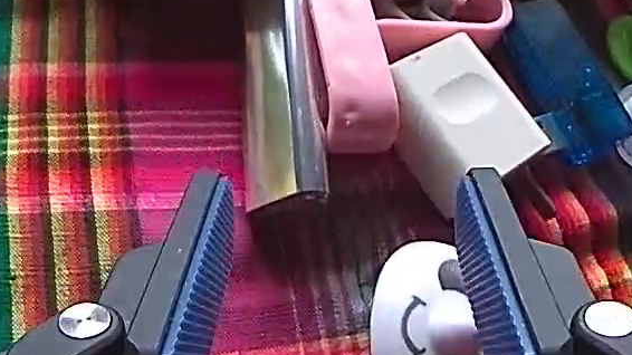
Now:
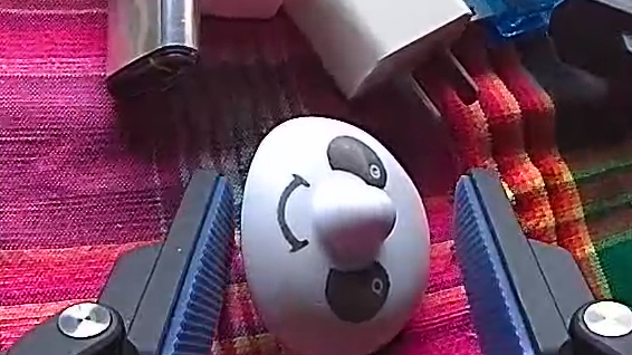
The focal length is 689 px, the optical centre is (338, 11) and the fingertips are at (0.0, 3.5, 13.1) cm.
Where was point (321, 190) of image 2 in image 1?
[435, 308]
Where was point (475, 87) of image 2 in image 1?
[552, 206]
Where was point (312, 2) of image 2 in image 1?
[417, 140]
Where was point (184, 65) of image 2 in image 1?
[317, 204]
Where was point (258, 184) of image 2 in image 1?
[384, 304]
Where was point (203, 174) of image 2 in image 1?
[328, 288]
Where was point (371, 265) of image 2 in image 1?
out of view
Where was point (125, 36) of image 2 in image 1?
[261, 175]
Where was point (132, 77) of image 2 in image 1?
[270, 212]
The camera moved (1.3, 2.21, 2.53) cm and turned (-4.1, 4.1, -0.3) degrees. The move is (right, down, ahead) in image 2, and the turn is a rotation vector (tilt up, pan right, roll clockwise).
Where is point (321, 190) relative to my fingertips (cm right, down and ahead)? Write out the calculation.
In image 1: (435, 308)
Lens distortion: too large to triangulate
Depth by eye ≈ 11.3 cm
Right of the camera = (x − centre x) × depth / focal length = (321 − 338) × 11.3 / 689 = -0.3 cm
Down from the camera = (y − centre y) × depth / focal length = (190 − 11) × 11.3 / 689 = 2.9 cm
From the fingertips = (right, down, depth) − fingertips = (-0.3, 2.9, 11.3) − (0.0, 3.5, 13.1) = (-0.3, -0.6, -1.8) cm
Would the fingertips close on that exact spot? yes
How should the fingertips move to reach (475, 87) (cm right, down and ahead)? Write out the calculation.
In image 1: (552, 206)
Lens distortion: too large to triangulate
Depth by eye ≈ 15.3 cm
Right of the camera = (x − centre x) × depth / focal length = (475 − 338) × 15.3 / 689 = 3.0 cm
Down from the camera = (y − centre y) × depth / focal length = (87 − 11) × 15.3 / 689 = 1.7 cm
From the fingertips = (right, down, depth) − fingertips = (3.0, 1.7, 15.3) − (0.0, 3.5, 13.1) = (3.0, -1.8, 2.2) cm
Would the fingertips close on that exact spot? no
